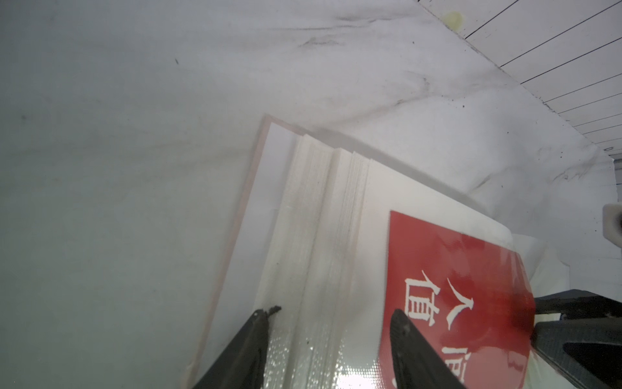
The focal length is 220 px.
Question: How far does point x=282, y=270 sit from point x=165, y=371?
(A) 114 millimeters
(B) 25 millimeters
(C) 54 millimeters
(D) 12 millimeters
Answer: (C) 54 millimeters

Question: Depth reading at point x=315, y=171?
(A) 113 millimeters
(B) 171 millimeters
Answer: (A) 113 millimeters

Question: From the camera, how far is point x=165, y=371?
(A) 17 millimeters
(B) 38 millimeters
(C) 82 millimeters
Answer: (C) 82 millimeters

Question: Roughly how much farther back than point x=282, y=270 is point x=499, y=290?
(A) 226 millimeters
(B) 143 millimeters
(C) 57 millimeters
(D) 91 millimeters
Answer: (C) 57 millimeters

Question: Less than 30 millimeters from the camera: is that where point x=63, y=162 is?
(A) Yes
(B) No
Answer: (B) No

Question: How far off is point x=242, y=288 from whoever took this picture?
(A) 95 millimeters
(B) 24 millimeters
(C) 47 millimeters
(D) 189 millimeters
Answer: (A) 95 millimeters

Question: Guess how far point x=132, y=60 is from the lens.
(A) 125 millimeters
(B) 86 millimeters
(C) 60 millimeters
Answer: (B) 86 millimeters

